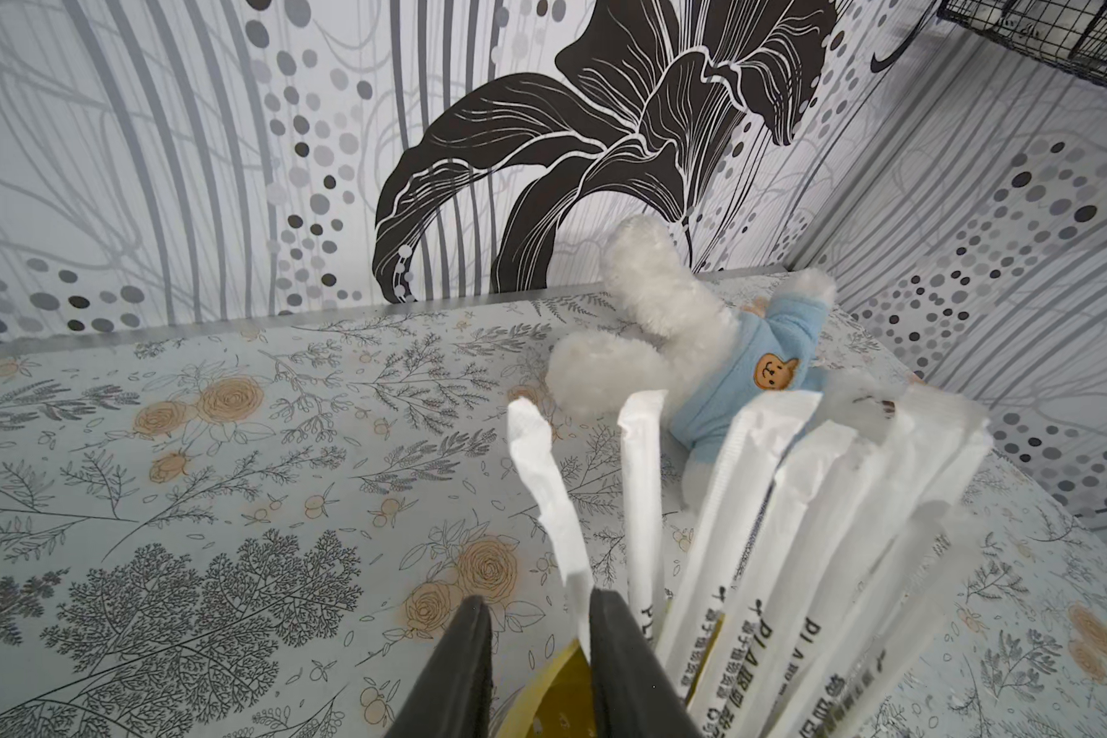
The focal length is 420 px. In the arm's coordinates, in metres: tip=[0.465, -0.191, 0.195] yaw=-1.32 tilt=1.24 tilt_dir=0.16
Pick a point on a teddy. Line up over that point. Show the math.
Teddy: pixel (728, 354)
Going straight down, the gripper lands at: (445, 719)
Gap right in the image ≈ 0.187 m
Gap up in the image ≈ 0.218 m
Image right, in the arm's axes = (cos(yaw), sin(yaw)) = (cos(-1.32), sin(-1.32)) = (0.248, -0.969)
Image up, in the arm's axes = (-sin(yaw), cos(yaw)) = (0.969, 0.248)
Move = gap right · image right + gap up · image up = 0.187 · (0.248, -0.969) + 0.218 · (0.969, 0.248) = (0.258, -0.127) m
Target = tip + move = (0.465, -0.191) + (0.258, -0.127) = (0.723, -0.318) m
Length of the move = √(0.258² + (-0.127)²) = 0.288 m
Lined up to begin with (within 0.02 m)? 0.288 ≥ 0.02, so no
